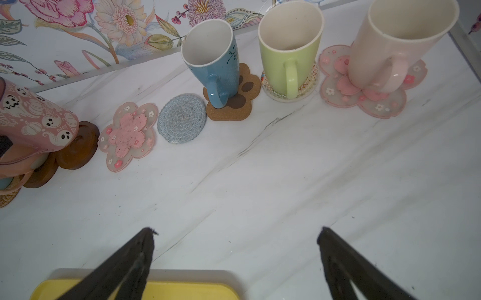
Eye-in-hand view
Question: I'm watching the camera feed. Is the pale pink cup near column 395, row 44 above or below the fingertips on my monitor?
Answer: Above.

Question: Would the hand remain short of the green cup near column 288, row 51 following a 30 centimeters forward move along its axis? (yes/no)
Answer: No.

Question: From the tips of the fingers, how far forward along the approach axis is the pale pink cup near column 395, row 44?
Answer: Approximately 0.145 meters.

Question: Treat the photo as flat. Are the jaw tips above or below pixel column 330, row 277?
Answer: Above.

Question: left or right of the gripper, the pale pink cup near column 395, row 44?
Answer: Right.

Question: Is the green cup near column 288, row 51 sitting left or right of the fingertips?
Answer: Right.

